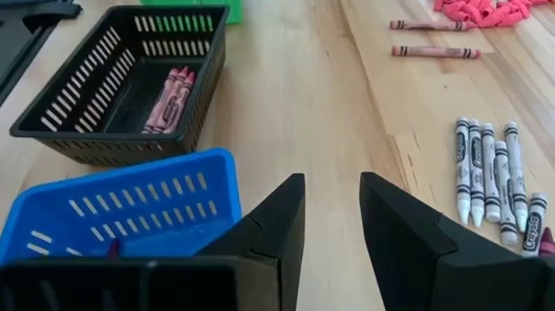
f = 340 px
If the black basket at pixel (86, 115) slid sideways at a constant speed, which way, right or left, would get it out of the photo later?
right
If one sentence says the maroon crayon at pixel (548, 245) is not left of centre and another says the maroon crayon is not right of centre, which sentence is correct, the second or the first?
the first
